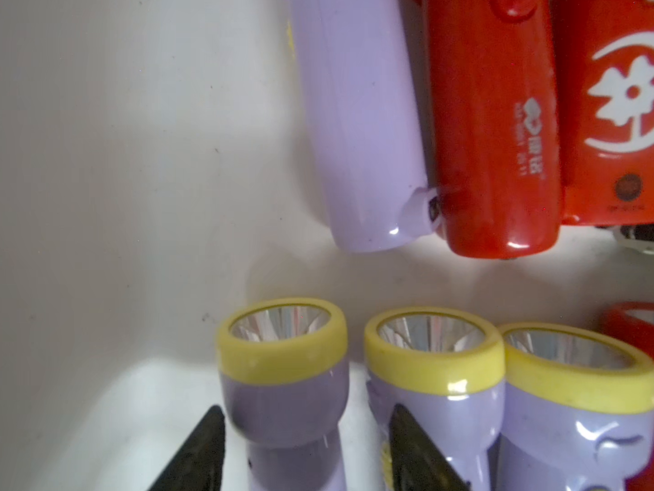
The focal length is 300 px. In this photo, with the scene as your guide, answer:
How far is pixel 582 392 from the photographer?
0.094 meters

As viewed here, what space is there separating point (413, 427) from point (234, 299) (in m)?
0.080

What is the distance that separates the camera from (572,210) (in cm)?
10.8

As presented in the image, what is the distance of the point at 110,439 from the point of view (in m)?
0.128

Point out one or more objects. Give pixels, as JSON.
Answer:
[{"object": "box floor", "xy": [60, 168]}]

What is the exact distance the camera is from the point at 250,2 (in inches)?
4.62

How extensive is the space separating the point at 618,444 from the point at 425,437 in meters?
0.060

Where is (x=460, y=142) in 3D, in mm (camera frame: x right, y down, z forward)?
(42, -30, 100)

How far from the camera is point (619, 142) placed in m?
0.102

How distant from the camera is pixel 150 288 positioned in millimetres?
124

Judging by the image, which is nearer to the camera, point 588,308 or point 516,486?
point 516,486

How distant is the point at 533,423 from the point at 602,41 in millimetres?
111

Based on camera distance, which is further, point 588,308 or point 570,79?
point 588,308

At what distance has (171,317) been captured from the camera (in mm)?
126

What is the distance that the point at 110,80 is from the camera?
11.6 cm

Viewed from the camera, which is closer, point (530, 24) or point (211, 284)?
point (530, 24)

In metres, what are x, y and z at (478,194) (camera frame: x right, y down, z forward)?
(0.047, -0.015, 0.100)
